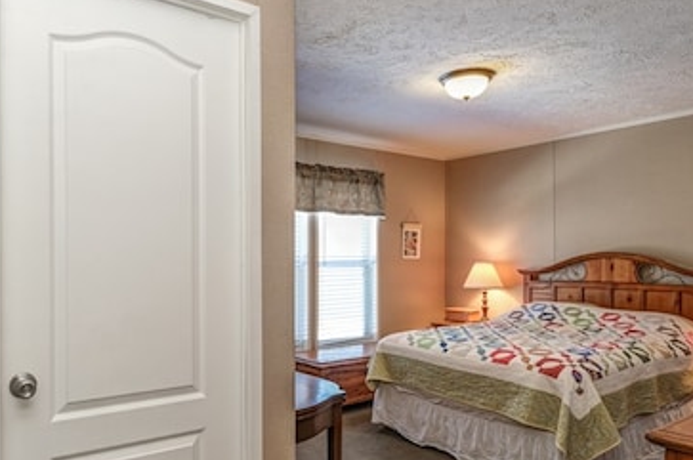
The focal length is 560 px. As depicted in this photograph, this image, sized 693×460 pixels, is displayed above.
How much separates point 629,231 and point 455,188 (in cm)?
183

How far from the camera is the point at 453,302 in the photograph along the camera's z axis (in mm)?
6248

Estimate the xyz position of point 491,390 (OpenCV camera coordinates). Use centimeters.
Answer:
(86, 97, 344)

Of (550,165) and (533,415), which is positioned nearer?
(533,415)

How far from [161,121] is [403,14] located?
1564 millimetres

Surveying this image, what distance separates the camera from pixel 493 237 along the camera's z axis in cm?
594

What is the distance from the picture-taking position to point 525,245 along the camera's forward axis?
5.71m

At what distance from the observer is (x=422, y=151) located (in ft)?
19.9

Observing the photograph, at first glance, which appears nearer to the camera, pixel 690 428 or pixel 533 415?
pixel 690 428

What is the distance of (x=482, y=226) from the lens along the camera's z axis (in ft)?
19.8

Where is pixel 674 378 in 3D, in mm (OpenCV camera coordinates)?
(2128, 990, 3894)

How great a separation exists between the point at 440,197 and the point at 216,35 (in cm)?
480

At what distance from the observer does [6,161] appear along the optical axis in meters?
1.36

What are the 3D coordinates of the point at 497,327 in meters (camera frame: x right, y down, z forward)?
(1.17, 0.78, 4.55)

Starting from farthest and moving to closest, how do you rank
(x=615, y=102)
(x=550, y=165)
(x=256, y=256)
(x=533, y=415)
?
(x=550, y=165) > (x=615, y=102) > (x=533, y=415) > (x=256, y=256)

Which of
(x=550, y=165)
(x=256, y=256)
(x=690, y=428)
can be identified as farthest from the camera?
(x=550, y=165)

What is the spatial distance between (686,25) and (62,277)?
10.3ft

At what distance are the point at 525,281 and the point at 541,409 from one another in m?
2.56

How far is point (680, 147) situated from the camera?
15.8 feet

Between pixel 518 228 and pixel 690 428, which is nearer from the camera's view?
pixel 690 428

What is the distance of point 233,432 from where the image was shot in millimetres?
1754

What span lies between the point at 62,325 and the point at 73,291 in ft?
0.32

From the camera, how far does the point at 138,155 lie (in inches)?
62.9
